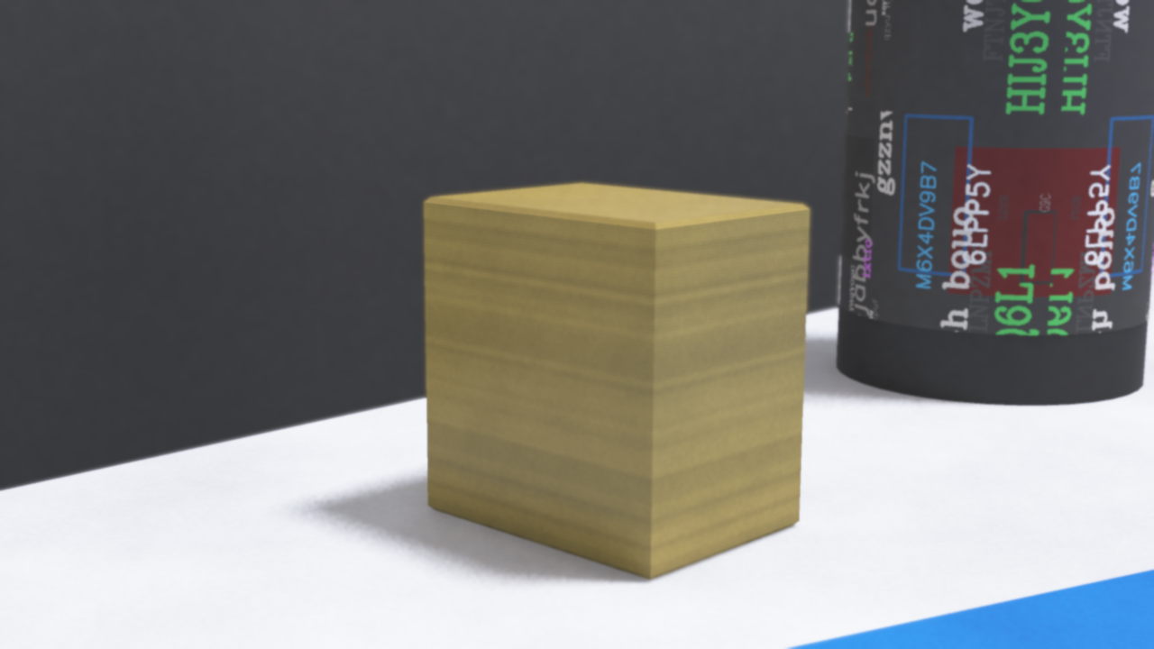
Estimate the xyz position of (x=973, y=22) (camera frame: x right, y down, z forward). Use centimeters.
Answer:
(7.9, -6.0, 30.6)

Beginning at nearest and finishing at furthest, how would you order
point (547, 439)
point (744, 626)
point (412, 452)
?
1. point (744, 626)
2. point (547, 439)
3. point (412, 452)

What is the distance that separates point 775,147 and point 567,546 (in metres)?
0.48

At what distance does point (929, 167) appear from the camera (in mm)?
316

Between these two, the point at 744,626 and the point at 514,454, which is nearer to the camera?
the point at 744,626

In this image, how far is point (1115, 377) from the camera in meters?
0.32

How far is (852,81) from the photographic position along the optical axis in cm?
33.5

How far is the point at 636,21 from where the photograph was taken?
0.61 metres

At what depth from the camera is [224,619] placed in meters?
0.20

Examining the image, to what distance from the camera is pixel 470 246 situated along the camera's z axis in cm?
23.0

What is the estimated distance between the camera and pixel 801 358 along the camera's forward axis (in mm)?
233

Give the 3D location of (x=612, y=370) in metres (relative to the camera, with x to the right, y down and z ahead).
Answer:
(0.005, 0.006, 0.213)

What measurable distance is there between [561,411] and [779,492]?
0.124ft

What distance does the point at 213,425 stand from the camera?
0.49 metres

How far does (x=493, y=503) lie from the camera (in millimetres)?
234

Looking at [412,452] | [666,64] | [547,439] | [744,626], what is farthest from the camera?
[666,64]

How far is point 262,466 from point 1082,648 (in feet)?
0.47

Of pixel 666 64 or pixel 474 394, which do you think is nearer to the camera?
pixel 474 394

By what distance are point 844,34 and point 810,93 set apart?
37mm

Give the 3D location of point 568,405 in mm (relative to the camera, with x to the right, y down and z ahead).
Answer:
(-1, 12, 220)

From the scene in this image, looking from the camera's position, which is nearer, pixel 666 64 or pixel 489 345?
pixel 489 345

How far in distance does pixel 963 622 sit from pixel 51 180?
1.054 ft

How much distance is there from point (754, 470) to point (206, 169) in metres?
0.29
